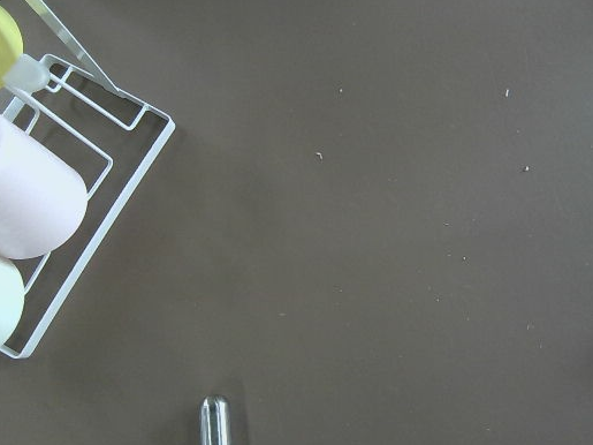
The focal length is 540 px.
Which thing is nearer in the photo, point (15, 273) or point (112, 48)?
point (15, 273)

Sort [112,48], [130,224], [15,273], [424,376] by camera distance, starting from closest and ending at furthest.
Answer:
[15,273], [424,376], [130,224], [112,48]

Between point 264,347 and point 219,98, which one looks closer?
point 264,347

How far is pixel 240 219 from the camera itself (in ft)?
1.48

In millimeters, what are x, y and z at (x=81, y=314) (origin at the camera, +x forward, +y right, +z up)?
(441, -173, -74)

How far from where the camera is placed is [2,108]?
0.48 meters

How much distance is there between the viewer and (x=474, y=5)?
19.12 inches

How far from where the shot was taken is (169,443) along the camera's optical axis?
416mm

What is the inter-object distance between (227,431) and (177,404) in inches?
1.81

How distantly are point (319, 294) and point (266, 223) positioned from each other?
7.4 centimetres

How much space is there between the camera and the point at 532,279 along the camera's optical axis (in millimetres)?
429

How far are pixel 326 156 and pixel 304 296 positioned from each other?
122 mm

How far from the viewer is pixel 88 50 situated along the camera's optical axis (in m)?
0.49

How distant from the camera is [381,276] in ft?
1.43

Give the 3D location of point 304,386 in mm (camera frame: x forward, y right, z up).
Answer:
(420, 6, -128)

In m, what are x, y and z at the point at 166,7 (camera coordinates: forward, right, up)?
(0.500, -0.119, 0.198)

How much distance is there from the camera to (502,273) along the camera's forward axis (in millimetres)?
431

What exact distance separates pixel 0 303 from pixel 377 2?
391mm

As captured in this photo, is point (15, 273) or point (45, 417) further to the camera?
point (45, 417)

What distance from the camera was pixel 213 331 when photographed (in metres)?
0.43

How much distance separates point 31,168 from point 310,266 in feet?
0.70

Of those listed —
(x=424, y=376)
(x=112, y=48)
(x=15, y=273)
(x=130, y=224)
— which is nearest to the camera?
(x=15, y=273)

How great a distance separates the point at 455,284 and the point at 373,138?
0.14 metres
